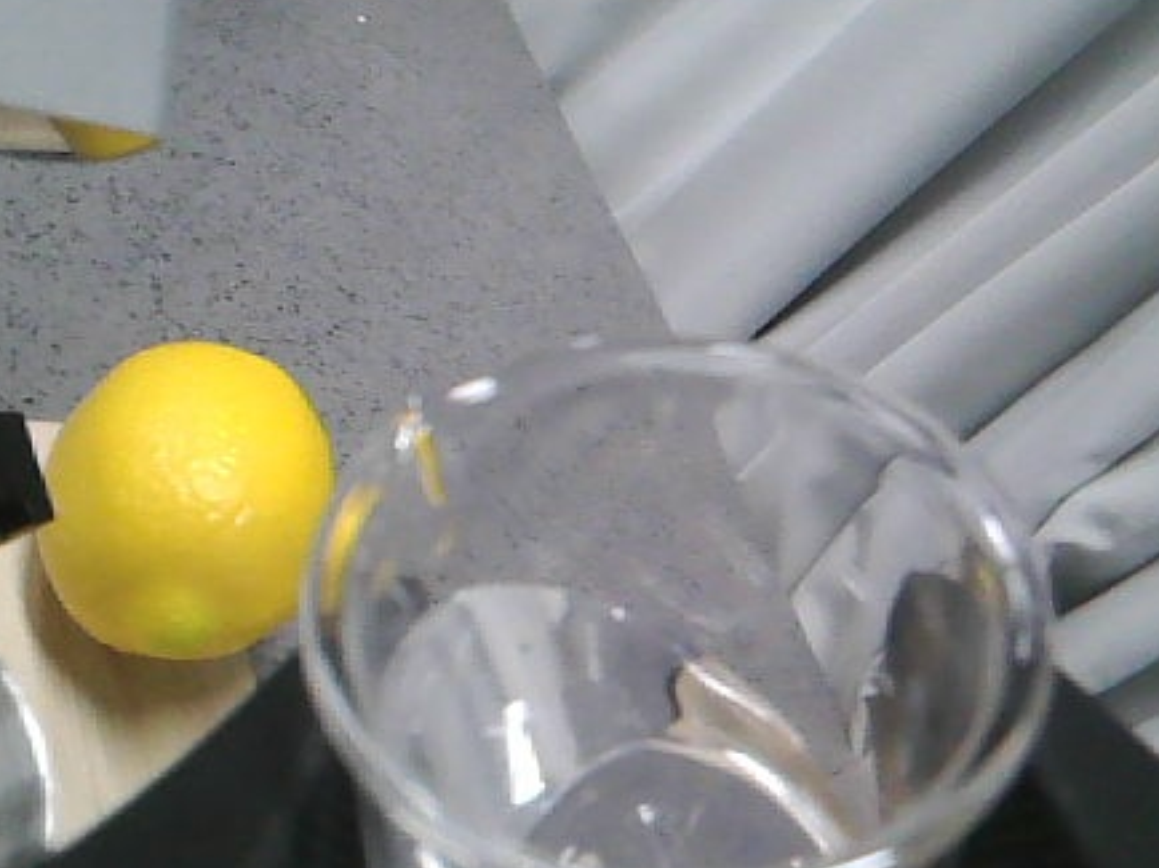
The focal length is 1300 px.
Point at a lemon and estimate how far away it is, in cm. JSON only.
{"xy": [190, 471], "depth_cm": 28.6}
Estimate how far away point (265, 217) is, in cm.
48.8
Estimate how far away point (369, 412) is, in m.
0.467
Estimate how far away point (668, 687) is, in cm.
12.0
